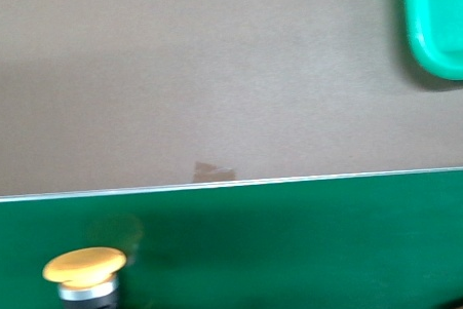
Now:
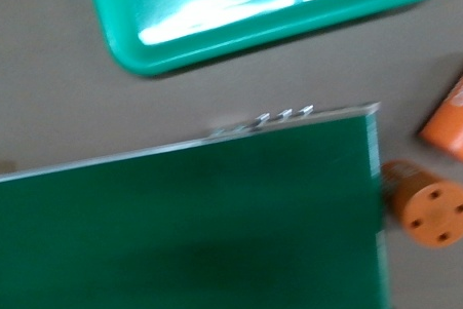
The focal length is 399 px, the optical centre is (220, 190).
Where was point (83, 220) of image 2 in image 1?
[388, 247]
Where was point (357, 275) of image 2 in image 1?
out of view
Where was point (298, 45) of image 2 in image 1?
out of view
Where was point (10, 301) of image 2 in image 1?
out of view
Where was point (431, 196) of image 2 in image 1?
out of view
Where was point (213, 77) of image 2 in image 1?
out of view
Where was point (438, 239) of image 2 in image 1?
out of view
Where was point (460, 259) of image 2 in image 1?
out of view
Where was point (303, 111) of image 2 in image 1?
out of view
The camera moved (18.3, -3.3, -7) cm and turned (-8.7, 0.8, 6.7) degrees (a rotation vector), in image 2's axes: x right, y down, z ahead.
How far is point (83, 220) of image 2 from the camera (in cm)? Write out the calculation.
Same point in image 1: (388, 247)
Lens distortion: small
Corrected for the turn = (388, 247) rotated by (8.7, -0.8, -6.7) degrees = (382, 167)
Shift in x = 382 − 83 = 299 px
Pixels from centre = 382 − 220 = 162 px
Depth = (focal length × move right − pixels from centre × move ahead) / shift = (399 × 18.3 − 162 × (-7)) / 299 = (7301.7 − (-1134)) / 299 = 8435.7 / 299 = 28.2 cm
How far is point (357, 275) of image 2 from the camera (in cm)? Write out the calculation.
Same point in image 1: out of view, so can't triangulate
Depth by eye ≈ 28.2 cm
